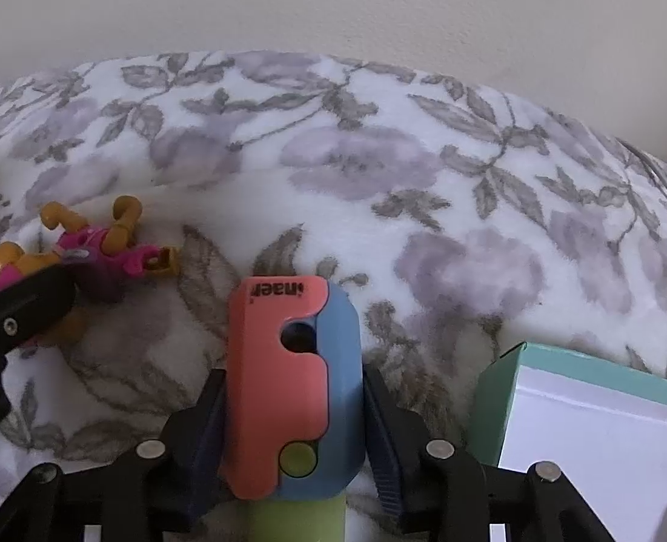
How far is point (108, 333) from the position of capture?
0.414 ft

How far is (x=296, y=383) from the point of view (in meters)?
0.103

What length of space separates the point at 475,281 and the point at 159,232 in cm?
13.7

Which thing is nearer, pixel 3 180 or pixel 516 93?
pixel 3 180

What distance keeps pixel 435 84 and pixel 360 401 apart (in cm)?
21.1

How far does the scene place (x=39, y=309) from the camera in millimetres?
93

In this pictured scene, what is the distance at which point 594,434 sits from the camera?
114 millimetres

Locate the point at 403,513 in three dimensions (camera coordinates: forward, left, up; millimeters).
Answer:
(63, -15, -48)

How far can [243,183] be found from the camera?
0.548ft

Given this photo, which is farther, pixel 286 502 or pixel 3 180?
pixel 3 180

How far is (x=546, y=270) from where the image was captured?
15.5 centimetres

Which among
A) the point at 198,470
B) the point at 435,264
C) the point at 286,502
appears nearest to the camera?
the point at 198,470

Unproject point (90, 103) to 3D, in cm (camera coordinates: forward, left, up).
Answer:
(20.5, 16.9, 12.3)

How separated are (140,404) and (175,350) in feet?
0.081

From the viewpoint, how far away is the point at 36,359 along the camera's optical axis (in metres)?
0.116

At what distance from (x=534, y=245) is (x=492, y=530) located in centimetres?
12.6

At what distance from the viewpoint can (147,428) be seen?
110 millimetres

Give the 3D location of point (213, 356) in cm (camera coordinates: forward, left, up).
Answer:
(12.6, 4.2, -3.0)

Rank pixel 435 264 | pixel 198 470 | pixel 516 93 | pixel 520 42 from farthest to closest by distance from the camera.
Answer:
pixel 516 93
pixel 520 42
pixel 435 264
pixel 198 470

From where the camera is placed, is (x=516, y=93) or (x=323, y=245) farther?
(x=516, y=93)

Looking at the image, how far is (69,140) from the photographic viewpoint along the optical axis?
184 mm

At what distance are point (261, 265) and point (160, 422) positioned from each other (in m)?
0.071

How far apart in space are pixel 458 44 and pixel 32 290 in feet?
0.949
